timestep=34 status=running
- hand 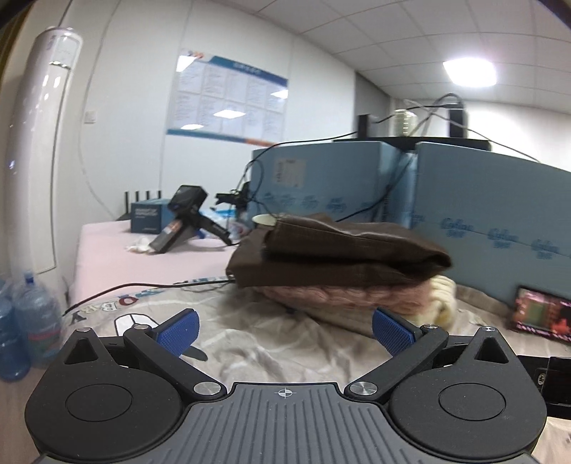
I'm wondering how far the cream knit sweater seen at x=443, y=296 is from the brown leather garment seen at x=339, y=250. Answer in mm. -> roughly 160 mm
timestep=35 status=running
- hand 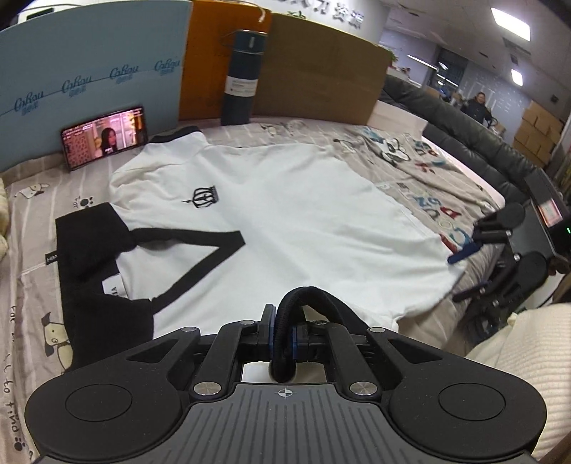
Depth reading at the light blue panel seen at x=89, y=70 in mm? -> roughly 260 mm
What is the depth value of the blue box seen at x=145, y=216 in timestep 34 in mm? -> roughly 750 mm
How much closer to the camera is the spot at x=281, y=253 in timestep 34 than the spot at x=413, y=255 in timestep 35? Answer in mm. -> 49 mm
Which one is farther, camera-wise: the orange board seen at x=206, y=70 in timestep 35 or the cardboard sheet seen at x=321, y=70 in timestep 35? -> the cardboard sheet
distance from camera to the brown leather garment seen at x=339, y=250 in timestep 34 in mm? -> roughly 265 mm
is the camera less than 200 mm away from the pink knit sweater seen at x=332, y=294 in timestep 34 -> no
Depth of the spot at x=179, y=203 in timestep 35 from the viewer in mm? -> roughly 298 mm
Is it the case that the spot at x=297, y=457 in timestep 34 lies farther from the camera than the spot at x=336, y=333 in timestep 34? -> no
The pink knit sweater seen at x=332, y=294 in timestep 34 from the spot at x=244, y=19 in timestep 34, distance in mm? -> roughly 3245 mm
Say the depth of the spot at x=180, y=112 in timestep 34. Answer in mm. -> roughly 2068 mm
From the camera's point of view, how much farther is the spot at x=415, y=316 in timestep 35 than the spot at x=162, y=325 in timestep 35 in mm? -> roughly 72 mm
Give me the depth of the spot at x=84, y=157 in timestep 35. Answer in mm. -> roughly 327 mm
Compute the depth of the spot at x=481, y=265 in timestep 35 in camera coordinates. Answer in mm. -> roughly 382 mm
